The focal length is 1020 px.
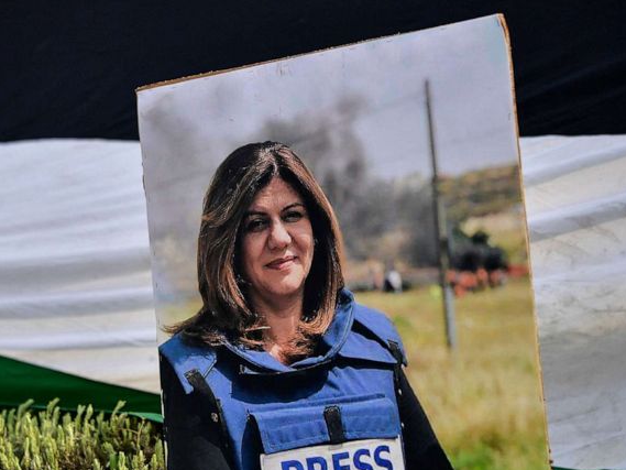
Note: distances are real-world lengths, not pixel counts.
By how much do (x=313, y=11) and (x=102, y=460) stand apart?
196cm

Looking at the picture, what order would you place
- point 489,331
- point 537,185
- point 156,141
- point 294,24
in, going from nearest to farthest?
point 489,331
point 156,141
point 537,185
point 294,24

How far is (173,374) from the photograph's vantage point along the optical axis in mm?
2794

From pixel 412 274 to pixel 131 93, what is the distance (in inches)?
94.5

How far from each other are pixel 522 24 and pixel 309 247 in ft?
5.03

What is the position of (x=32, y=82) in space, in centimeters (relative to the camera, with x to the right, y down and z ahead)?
(-130, -71, 478)

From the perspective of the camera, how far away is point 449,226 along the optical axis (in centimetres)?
245

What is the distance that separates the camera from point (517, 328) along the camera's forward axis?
2396 millimetres

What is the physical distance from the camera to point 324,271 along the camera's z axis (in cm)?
266

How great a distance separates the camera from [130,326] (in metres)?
4.39

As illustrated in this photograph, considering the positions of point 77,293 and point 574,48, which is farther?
point 77,293

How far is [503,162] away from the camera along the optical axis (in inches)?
95.2

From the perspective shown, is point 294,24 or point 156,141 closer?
point 156,141

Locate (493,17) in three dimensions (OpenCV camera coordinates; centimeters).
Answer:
(44, -52, 249)

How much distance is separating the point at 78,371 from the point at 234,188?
6.46ft

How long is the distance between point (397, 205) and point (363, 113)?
257mm

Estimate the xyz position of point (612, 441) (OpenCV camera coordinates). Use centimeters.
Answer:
(96, 66, 325)

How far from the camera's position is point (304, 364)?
260 cm

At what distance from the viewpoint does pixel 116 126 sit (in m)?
4.59

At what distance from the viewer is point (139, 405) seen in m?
4.20

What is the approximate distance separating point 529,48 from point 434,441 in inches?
68.7

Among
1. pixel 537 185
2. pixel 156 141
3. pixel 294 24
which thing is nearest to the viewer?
pixel 156 141

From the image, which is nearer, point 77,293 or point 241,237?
point 241,237
